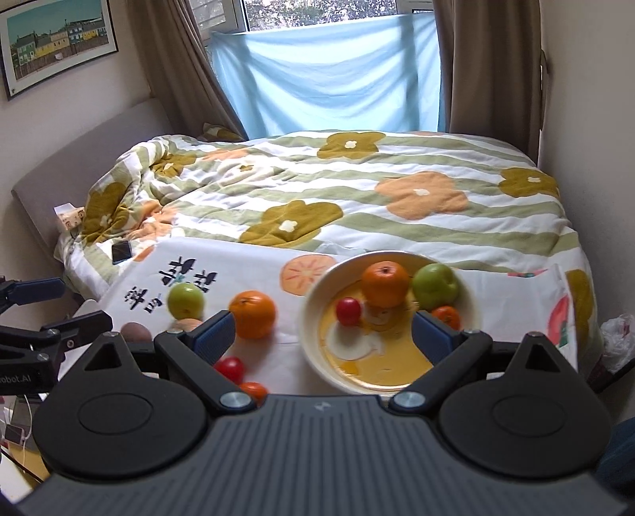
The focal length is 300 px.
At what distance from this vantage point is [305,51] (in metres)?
1.361

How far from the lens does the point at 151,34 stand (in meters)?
1.233

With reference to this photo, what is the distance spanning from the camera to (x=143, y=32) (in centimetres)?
121.9

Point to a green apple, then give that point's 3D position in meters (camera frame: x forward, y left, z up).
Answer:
(435,287), at (0.305, -0.125, -0.045)

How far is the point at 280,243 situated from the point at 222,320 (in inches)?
27.30

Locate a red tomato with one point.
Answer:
[230, 368]

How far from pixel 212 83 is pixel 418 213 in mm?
1463

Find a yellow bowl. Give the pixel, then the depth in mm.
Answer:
(318, 302), 351 mm

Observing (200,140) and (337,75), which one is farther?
(200,140)

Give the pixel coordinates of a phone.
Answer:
(121, 251)

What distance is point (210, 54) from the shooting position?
145.9cm

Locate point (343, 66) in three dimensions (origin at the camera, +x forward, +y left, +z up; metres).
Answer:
(1.370, -0.119, 0.958)

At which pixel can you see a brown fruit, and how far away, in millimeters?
[135,332], 329 millimeters

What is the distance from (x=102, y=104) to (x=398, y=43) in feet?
5.328

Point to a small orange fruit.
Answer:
[254, 390]

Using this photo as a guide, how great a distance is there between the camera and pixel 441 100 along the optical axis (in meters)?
1.289

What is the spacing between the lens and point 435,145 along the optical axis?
1077 mm

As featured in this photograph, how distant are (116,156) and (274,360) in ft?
5.001

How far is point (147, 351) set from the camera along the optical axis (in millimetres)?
80

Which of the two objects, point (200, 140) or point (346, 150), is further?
point (200, 140)

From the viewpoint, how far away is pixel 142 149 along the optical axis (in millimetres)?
1086

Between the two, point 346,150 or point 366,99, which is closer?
point 346,150

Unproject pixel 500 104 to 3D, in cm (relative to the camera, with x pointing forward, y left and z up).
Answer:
(109.8, -84.9, 66.9)
